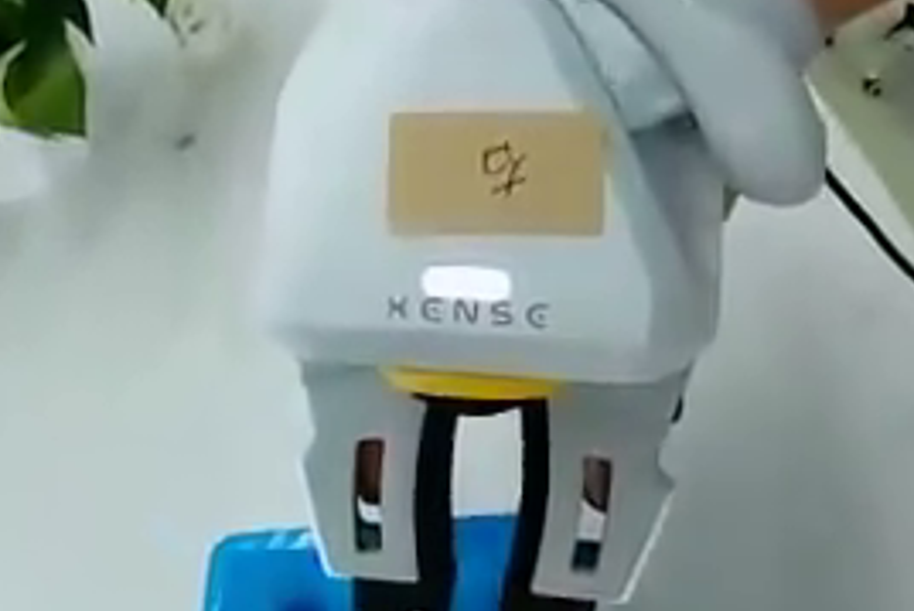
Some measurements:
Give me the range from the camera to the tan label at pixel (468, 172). 8.5 centimetres
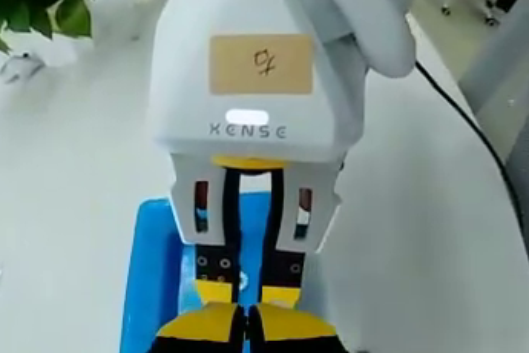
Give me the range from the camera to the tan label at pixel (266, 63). 7.9 centimetres
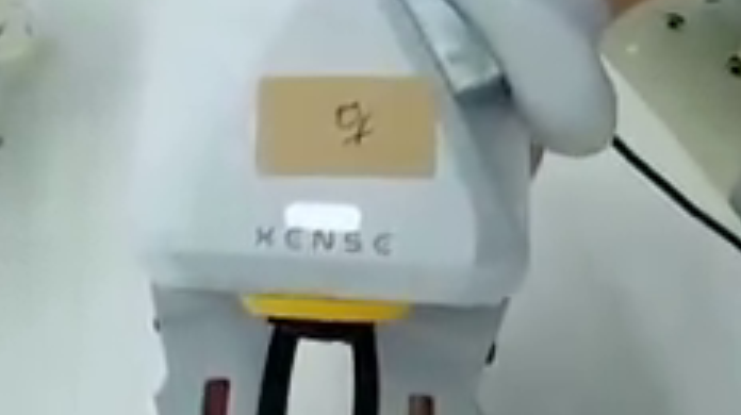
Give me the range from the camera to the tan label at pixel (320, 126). 9.3 centimetres
